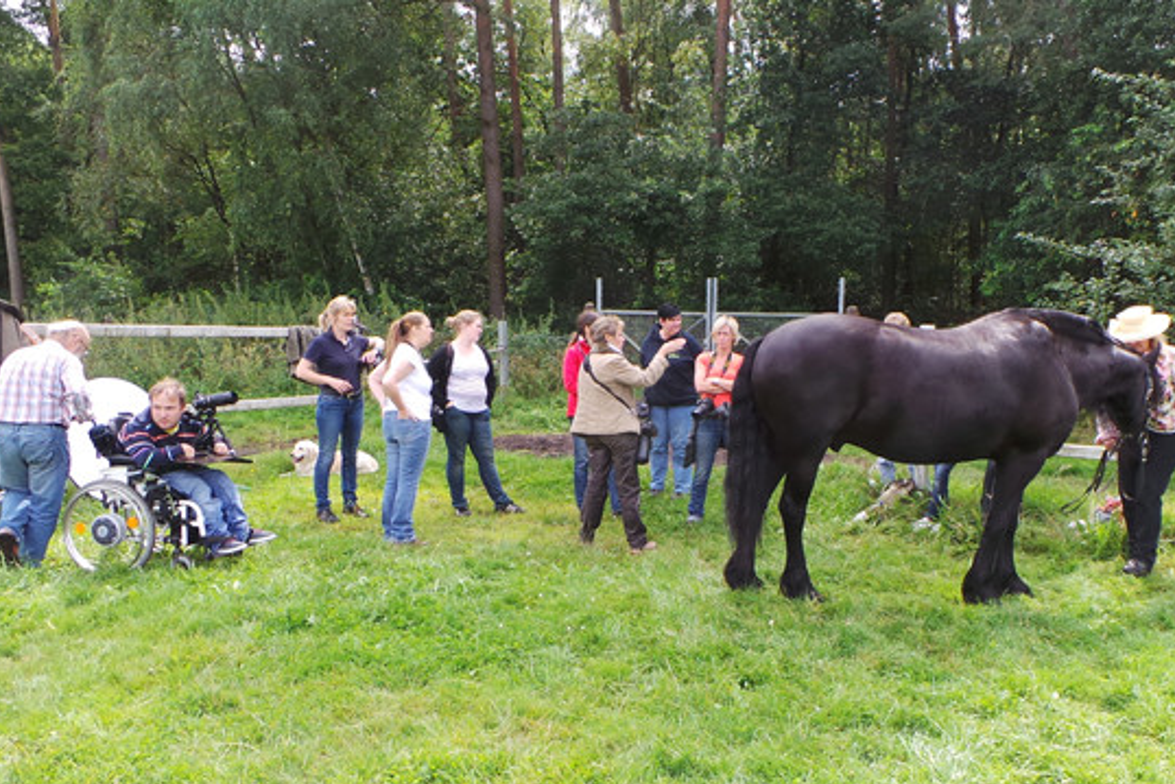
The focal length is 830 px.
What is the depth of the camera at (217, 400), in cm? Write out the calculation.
Edge pixels: (190, 403), (238, 399)
Physical span ≈ 30.3 cm
Span in the image = √((238 − 190)² + (403 − 399)²) = 48 px
Depth = focal length × physical span ÷ span in the image = 830 × 30.3 ÷ 48 = 523.9 cm
